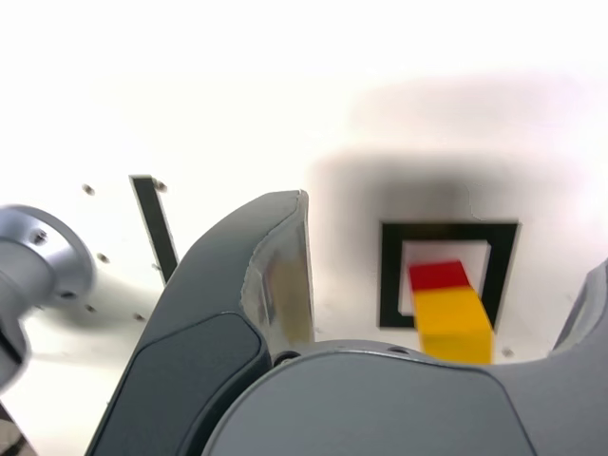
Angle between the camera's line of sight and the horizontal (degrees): 60
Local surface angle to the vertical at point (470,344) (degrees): 82
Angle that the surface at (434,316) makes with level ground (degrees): 89
